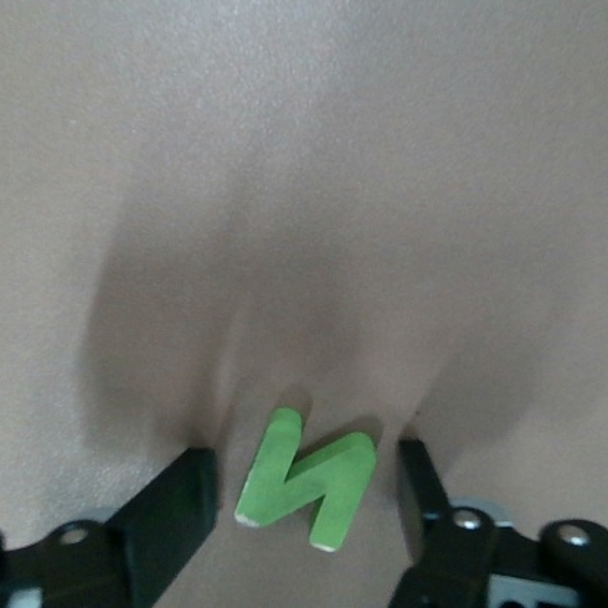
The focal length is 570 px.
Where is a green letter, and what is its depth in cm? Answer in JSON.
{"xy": [334, 475], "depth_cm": 14.4}
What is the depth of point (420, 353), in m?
0.147
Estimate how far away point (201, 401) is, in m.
0.147
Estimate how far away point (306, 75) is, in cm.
13.4
